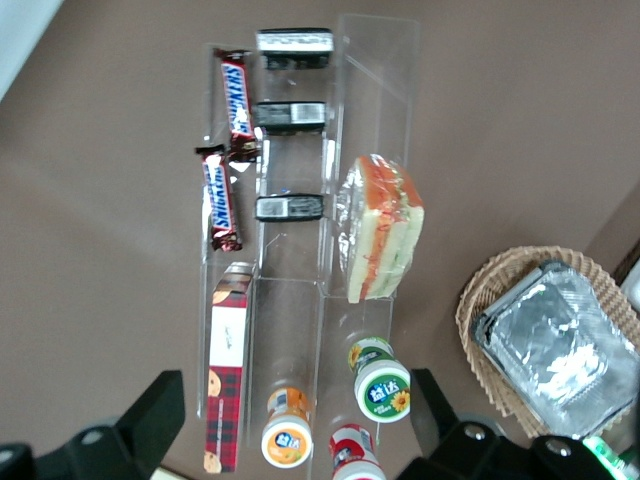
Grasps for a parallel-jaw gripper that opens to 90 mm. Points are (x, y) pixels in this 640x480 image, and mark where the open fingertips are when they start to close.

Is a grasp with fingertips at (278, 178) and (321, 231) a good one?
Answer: No

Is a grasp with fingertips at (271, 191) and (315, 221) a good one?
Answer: No

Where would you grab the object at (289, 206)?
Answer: [[291, 184], [293, 229]]

